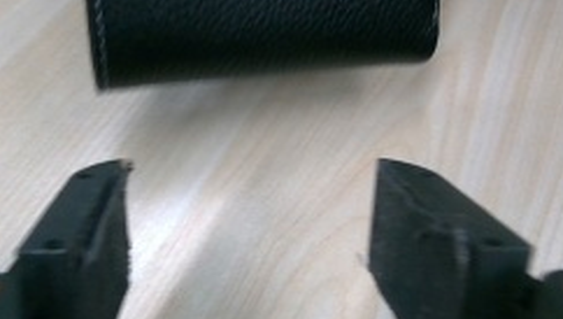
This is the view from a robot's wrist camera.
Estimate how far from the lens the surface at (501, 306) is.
roughly 7.5cm
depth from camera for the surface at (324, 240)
roughly 15.0cm
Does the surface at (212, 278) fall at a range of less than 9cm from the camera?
no
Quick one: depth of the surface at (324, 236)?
roughly 15.1cm
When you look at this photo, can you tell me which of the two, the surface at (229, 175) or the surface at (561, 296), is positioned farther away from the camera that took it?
the surface at (229, 175)
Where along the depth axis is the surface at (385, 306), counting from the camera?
roughly 14.4cm
